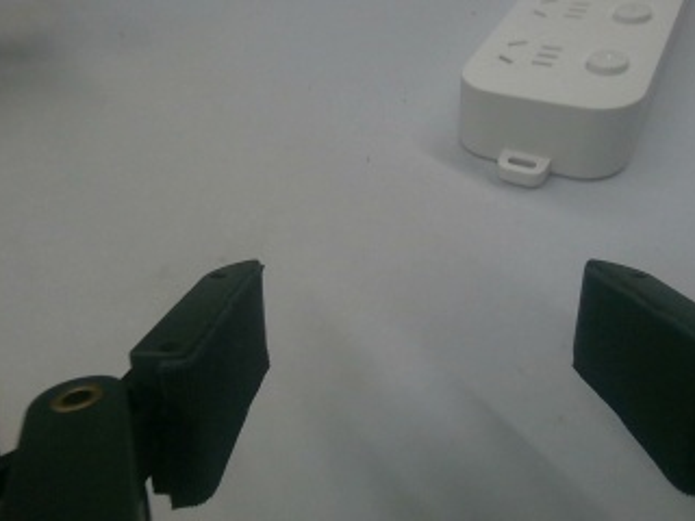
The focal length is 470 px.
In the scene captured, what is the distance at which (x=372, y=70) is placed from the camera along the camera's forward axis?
25.6 cm

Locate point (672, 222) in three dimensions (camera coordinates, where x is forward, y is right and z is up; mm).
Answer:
(157, 112, 13)

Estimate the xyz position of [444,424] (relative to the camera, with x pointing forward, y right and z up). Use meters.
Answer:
(0.126, 0.026, -0.044)

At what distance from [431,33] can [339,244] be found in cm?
16.9

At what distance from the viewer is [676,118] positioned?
0.627 feet

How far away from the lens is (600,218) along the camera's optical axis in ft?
0.536

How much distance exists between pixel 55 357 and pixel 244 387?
112mm

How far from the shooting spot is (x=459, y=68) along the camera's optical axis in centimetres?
24.4

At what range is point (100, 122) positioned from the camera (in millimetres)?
264

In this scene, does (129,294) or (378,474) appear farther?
(129,294)

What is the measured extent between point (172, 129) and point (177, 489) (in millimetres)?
216

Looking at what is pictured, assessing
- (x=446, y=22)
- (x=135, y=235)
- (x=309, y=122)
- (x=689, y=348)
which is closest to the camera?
(x=689, y=348)

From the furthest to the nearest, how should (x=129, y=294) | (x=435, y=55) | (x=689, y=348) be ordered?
(x=435, y=55)
(x=129, y=294)
(x=689, y=348)

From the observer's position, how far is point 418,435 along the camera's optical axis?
12.5 centimetres

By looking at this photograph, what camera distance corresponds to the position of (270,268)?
0.569ft

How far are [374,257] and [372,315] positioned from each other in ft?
0.082

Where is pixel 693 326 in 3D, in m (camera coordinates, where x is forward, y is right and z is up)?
(0.068, 0.052, -0.010)

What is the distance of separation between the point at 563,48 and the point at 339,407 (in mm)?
158

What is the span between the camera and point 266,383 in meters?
0.143

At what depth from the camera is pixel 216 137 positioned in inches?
9.30

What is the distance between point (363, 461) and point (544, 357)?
5.9 cm

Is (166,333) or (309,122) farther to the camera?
(309,122)

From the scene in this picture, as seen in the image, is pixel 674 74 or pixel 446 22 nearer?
pixel 674 74
